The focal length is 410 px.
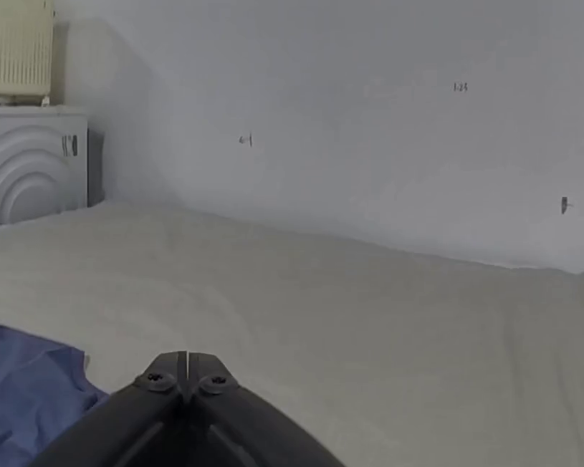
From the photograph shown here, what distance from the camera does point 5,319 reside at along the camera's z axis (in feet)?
1.61

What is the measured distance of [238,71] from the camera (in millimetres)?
1220

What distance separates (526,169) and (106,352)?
3.552 ft

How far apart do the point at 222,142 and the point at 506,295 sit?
0.95 meters

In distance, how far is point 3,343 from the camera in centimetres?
43.6

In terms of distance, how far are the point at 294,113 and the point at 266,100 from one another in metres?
0.10

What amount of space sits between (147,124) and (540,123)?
4.219 ft

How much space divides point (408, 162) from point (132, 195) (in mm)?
1001

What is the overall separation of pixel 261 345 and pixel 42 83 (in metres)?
1.39

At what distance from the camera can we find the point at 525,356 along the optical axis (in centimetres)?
57.6

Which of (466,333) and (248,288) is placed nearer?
(466,333)

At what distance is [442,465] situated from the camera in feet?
1.22

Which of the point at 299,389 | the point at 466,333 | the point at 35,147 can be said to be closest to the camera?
the point at 299,389

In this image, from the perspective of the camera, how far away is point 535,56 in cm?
94.0

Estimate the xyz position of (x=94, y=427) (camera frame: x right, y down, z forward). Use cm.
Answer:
(-3.8, 4.2, 7.2)

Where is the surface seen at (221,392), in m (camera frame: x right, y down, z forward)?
(-0.015, 0.038, 0.092)

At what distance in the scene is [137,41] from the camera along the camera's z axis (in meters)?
1.32

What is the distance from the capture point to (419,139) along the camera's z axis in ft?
3.61

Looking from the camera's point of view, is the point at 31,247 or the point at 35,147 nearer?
the point at 31,247

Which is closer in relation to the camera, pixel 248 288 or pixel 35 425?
pixel 35 425

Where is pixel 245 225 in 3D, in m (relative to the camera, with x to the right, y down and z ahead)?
(-0.133, -0.023, 1.168)

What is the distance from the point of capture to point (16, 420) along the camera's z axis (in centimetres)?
31.5

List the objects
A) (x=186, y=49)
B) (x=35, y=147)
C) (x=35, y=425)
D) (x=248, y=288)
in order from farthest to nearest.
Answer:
(x=186, y=49)
(x=35, y=147)
(x=248, y=288)
(x=35, y=425)
